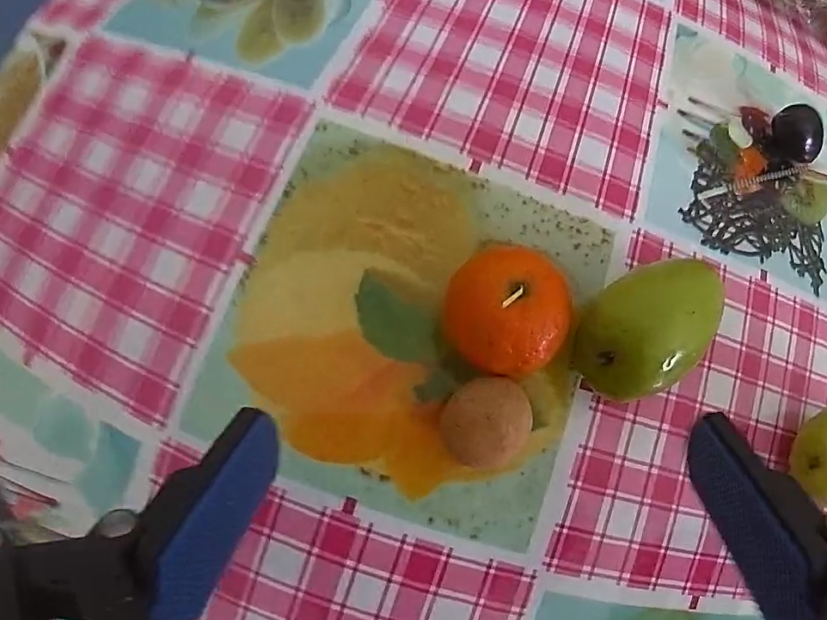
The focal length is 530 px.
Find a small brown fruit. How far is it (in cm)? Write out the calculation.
Location: (487, 420)
Opposite edges: (444, 445), (529, 402)
Size in the image = √((529 - 444)² + (445 - 402)²) = 95 px
Actual size ≈ 2.7 cm
Distance from the camera = focal length · actual size / size in the image = 530 · 2.7 / 95 = 15.1 cm
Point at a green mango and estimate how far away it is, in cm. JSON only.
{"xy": [646, 329], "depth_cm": 14.4}
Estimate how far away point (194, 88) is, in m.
0.176
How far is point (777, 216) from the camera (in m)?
0.208
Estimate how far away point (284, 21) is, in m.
0.193
